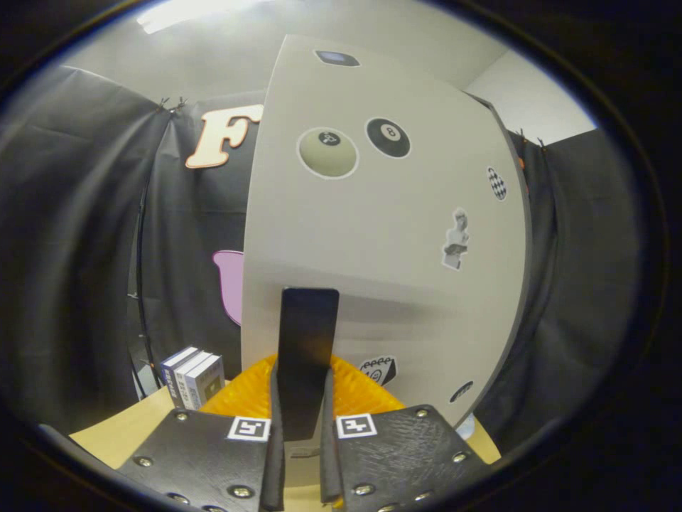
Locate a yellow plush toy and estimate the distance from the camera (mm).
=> not in the image
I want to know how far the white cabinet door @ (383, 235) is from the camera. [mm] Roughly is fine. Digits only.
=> 169
